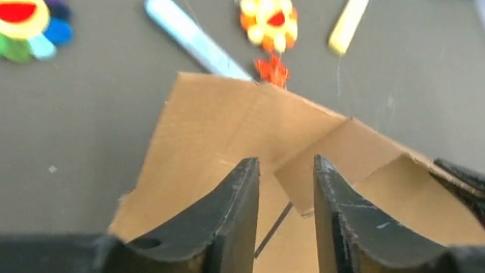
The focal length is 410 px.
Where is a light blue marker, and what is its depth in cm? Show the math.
Pixel: (163, 9)
Edge pixels: (188, 52), (205, 33)
Size in pixels = sqrt((205 - 188)**2 + (52 - 33)**2) = 25 px
True size ~ 2.2 cm
Distance = focal length * true size / size in pixels = 410 * 2.2 / 25 = 36.1 cm
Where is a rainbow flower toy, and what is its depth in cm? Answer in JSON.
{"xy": [8, 12], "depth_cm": 27.4}
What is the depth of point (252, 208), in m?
0.119
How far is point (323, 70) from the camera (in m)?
0.452
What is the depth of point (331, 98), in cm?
44.3
